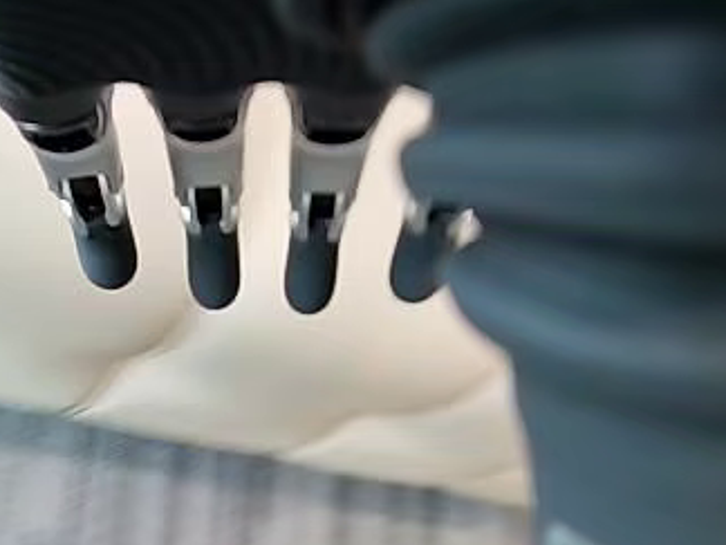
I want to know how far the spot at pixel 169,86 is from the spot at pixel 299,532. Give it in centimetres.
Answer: Around 64.8 cm, point to point.
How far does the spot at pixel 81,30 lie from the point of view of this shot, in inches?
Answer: Estimated at 3.1 in.
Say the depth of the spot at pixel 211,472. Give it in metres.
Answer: The camera is 0.643 m from the spot at pixel 211,472.
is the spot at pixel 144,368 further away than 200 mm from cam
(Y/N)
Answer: Y
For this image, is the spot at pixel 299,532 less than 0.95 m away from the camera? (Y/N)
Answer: Y
